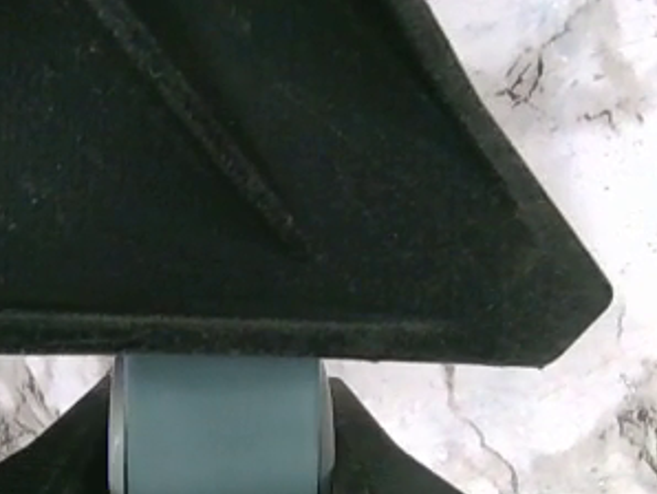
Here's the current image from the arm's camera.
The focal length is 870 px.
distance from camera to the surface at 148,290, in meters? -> Close to 0.090 meters.
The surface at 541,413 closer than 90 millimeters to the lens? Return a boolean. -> False
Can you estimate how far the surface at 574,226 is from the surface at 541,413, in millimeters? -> It's about 49 millimeters.
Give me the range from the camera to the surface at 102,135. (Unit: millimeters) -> 86 millimeters or so.
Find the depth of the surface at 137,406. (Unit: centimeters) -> Close to 11.5 centimeters.
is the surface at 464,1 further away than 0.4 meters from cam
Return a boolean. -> False
